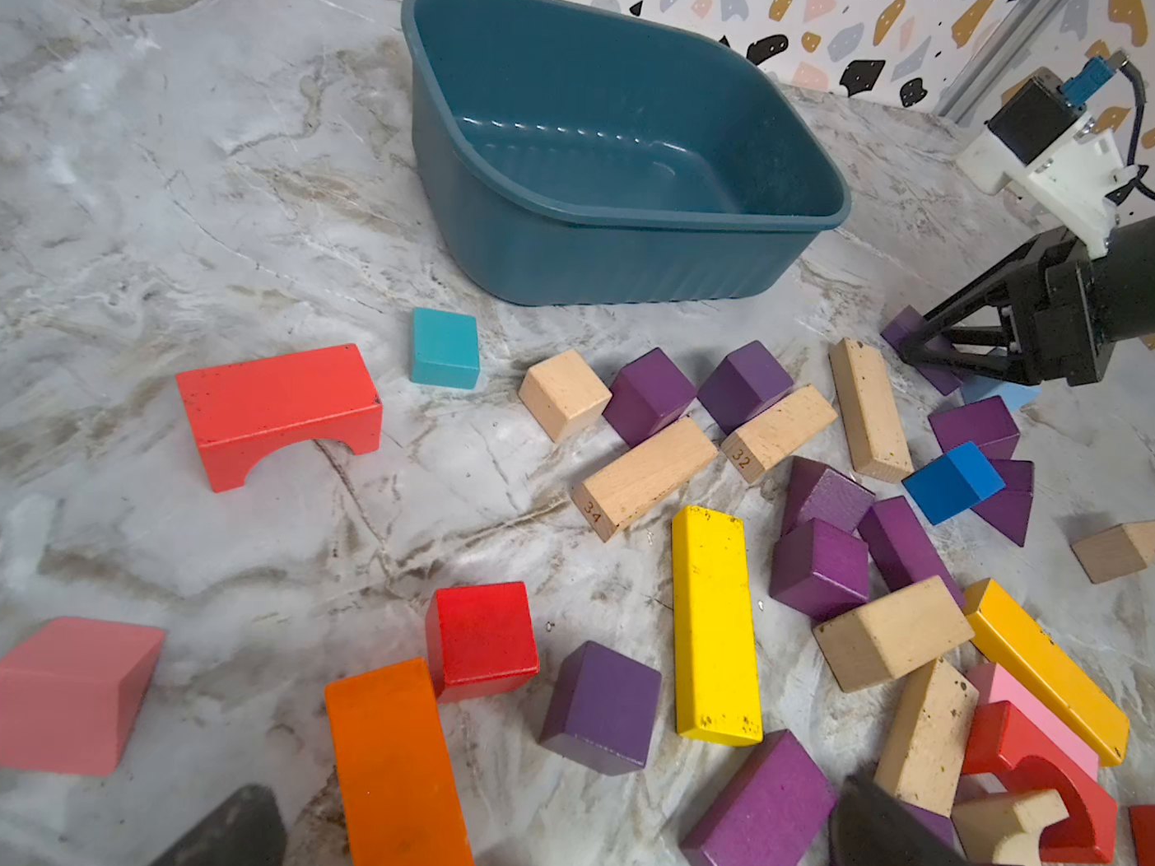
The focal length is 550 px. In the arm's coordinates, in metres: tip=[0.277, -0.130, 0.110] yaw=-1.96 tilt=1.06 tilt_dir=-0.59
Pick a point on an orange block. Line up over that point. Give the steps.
Orange block: at (397, 794)
Where the gripper would land: (461, 827)
Gap right in the picture ≈ -0.023 m
Gap up in the picture ≈ 0.006 m
Picture right, in the arm's axes = (cos(yaw), sin(yaw)) = (cos(-1.96), sin(-1.96)) = (-0.379, -0.925)
Picture up, in the arm's axes = (-sin(yaw), cos(yaw)) = (0.925, -0.379)
Move = gap right · picture right + gap up · picture up = -0.023 · (-0.379, -0.925) + 0.006 · (0.925, -0.379) = (0.014, 0.019) m
Target = tip + move = (0.277, -0.130) + (0.014, 0.019) = (0.291, -0.111) m
Length of the move = √(0.014² + 0.019²) = 0.024 m
Already lined up (within 0.02 m)? 0.024 ≥ 0.02, so no
